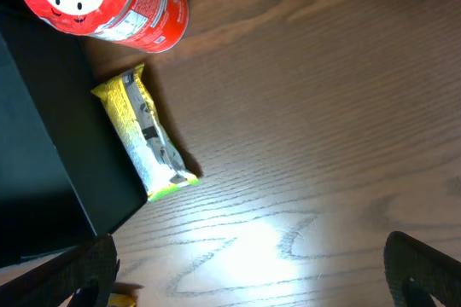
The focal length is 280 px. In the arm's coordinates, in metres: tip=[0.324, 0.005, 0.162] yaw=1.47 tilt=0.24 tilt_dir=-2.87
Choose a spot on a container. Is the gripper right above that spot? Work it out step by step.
Container: pixel (141, 24)
Going straight down, the gripper lands at: (263, 151)
Offset right in the picture ≈ -0.079 m
Offset up in the picture ≈ 0.099 m
Picture right, in the arm's axes = (cos(yaw), sin(yaw)) = (cos(1.47), sin(1.47)) = (0.101, 0.995)
Picture up, in the arm's axes = (-sin(yaw), cos(yaw)) = (-0.995, 0.101)
Move = offset right * picture right + offset up * picture up = -0.079 * (0.101, 0.995) + 0.099 * (-0.995, 0.101) = (-0.106, -0.069) m
New position = tip + move = (0.324, 0.005) + (-0.106, -0.069) = (0.218, -0.064) m
Length of the move = sqrt((-0.106)^2 + (-0.069)^2) = 0.126 m
Lined up (within 0.02 m)? 0.126 >= 0.02, so no
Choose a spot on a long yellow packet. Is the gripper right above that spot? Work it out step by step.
Long yellow packet: pixel (127, 102)
Going straight down, the gripper lands at: (263, 151)
Offset right in the picture ≈ -0.120 m
Offset up in the picture ≈ 0.046 m
Picture right, in the arm's axes = (cos(yaw), sin(yaw)) = (cos(1.47), sin(1.47)) = (0.101, 0.995)
Picture up, in the arm's axes = (-sin(yaw), cos(yaw)) = (-0.995, 0.101)
Move = offset right * picture right + offset up * picture up = -0.120 * (0.101, 0.995) + 0.046 * (-0.995, 0.101) = (-0.058, -0.115) m
New position = tip + move = (0.324, 0.005) + (-0.058, -0.115) = (0.266, -0.110) m
Length of the move = sqrt((-0.058)^2 + (-0.115)^2) = 0.129 m
Lined up (within 0.02 m)? 0.129 >= 0.02, so no
